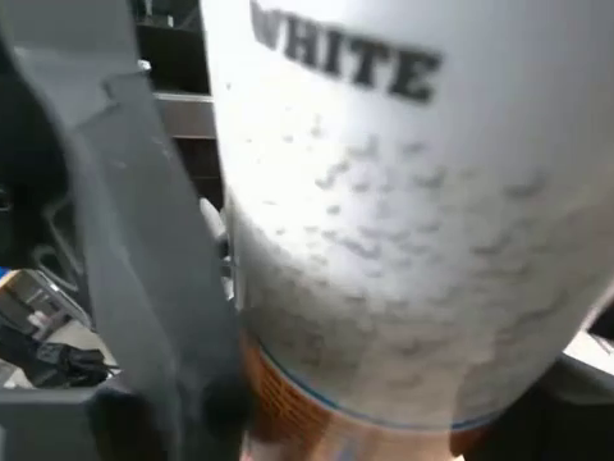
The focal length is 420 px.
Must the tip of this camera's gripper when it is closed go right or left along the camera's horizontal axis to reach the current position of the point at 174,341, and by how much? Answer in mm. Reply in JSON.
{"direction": "left", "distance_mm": 28}

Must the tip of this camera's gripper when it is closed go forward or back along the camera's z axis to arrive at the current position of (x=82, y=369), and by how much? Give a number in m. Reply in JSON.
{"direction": "forward", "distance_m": 0.616}

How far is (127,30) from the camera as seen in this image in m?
0.066

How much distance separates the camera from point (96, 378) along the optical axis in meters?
0.744

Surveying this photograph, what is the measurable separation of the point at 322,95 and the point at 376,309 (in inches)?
1.01

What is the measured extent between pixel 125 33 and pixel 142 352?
0.050 m

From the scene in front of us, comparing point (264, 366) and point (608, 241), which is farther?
point (264, 366)

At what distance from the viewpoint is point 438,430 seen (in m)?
0.066

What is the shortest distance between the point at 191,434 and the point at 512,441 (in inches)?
1.98

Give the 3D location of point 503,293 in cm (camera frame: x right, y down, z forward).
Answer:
(2.2, 0.7, 4.7)

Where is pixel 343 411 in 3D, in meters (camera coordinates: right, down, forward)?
(0.005, 0.028, 0.063)

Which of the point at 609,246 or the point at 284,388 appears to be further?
the point at 284,388

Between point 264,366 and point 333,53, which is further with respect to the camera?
point 264,366

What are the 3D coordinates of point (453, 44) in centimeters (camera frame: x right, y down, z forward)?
(1.2, -1.5, 3.3)

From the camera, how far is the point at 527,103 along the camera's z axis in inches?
1.34

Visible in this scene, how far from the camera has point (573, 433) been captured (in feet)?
0.175

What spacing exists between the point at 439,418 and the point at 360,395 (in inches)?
0.55

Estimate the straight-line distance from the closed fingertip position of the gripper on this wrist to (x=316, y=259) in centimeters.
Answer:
6.2

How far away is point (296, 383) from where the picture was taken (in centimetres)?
6.4

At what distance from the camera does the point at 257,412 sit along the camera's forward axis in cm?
7.5

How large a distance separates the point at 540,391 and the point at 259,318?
1.69 inches

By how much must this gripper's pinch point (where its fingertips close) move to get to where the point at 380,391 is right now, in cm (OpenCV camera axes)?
(0.1, 0.4, -5.0)

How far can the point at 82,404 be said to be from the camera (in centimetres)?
3.5

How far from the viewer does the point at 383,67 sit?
36 mm

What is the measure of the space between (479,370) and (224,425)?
0.126 feet
